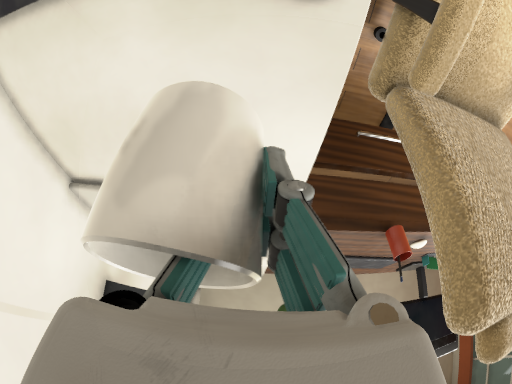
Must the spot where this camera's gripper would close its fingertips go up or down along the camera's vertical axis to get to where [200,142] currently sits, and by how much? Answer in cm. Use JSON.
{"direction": "up", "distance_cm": 1.9}

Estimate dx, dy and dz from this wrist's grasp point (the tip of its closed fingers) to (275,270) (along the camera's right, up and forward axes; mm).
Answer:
(11, -37, -30)

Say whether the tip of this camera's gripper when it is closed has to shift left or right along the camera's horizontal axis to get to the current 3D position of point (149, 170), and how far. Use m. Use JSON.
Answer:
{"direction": "left", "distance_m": 0.037}

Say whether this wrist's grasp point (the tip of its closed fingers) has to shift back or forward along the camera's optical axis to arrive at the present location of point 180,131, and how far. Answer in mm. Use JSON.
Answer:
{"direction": "back", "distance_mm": 42}

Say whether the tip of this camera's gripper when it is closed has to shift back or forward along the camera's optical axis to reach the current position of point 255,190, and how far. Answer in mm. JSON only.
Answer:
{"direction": "back", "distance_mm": 28}

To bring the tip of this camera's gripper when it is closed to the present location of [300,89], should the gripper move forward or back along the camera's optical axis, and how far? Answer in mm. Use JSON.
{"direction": "forward", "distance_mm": 113}

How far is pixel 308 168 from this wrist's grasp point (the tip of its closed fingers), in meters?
0.261

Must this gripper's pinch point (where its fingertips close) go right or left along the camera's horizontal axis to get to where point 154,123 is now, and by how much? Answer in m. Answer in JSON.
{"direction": "left", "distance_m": 0.044}

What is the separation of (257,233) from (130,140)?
2.82 inches

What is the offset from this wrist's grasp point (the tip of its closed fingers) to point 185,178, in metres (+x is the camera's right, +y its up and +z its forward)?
(-0.023, 0.004, -0.053)

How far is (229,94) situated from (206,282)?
114mm

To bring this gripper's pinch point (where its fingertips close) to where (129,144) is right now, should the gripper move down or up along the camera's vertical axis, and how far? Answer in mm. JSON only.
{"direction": "up", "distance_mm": 21}

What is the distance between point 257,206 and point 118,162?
0.065 metres

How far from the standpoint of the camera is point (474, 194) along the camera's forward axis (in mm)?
229

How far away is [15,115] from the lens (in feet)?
0.775

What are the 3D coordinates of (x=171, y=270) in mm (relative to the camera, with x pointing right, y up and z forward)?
(-26, -24, 64)

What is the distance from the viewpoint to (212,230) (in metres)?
0.074

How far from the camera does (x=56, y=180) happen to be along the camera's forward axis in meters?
0.389

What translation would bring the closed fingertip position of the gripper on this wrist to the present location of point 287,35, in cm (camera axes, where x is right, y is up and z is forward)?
(3.3, 15.6, 5.6)

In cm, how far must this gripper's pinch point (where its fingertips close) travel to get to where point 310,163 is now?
25.2
